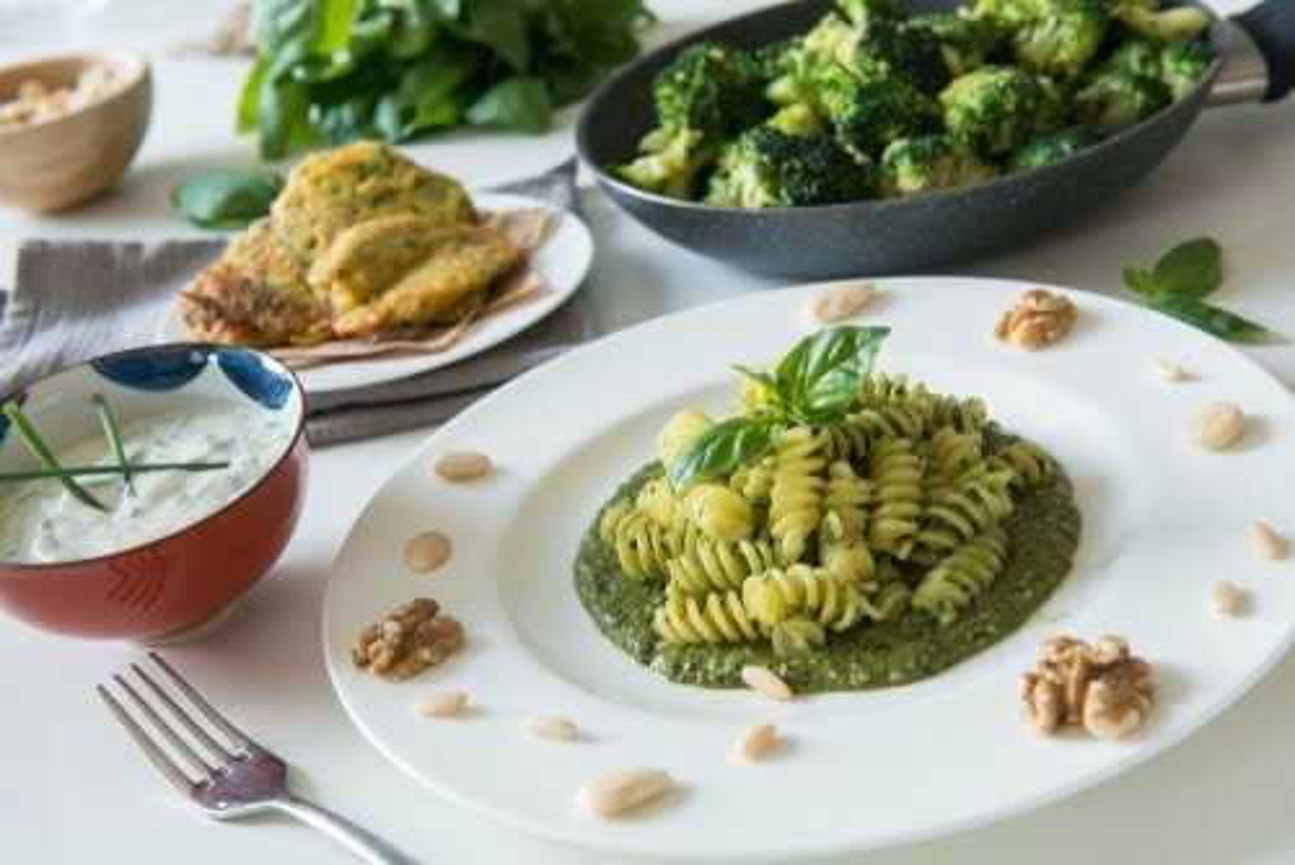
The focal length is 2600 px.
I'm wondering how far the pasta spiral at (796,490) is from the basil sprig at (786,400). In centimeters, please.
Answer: 3.6cm
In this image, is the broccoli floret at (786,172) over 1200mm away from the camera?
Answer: no
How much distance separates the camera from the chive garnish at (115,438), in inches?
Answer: 32.6in
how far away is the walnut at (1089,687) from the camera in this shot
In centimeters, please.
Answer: 68.0cm
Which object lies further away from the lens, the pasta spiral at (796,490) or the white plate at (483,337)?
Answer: the white plate
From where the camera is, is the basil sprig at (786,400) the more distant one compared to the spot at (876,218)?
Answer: no
